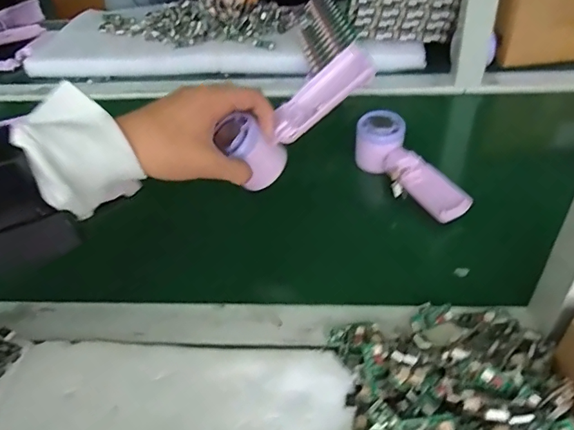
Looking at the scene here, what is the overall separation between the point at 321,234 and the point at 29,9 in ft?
2.478

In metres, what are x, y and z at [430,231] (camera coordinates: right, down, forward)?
(0.250, 0.029, 0.819)

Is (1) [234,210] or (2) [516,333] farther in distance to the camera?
(1) [234,210]

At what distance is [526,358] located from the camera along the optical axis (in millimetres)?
343

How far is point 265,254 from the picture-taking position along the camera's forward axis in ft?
2.552

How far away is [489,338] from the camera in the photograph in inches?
15.34

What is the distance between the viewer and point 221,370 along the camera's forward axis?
392mm

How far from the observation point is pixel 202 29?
0.808 meters

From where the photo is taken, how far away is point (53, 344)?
0.415 meters

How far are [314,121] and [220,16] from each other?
0.474 meters

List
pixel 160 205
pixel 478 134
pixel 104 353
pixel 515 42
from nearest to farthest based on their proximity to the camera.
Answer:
pixel 104 353 < pixel 160 205 < pixel 515 42 < pixel 478 134

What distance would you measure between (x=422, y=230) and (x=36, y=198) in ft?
2.069

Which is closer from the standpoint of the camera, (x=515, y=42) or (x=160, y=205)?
(x=160, y=205)

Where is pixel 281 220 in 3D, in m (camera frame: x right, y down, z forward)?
(-0.009, 0.009, 0.754)

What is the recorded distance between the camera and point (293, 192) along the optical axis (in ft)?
2.399

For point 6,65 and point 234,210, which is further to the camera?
point 6,65

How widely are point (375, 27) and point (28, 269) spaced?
60.4cm

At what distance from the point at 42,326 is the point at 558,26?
30.38 inches

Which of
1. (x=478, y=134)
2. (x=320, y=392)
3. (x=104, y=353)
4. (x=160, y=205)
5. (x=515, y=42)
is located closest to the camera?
(x=320, y=392)

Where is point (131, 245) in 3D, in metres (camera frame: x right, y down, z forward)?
(-0.209, 0.041, 0.653)

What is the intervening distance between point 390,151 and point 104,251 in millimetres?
386

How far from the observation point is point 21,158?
1.041 ft

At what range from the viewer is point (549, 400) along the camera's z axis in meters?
0.298
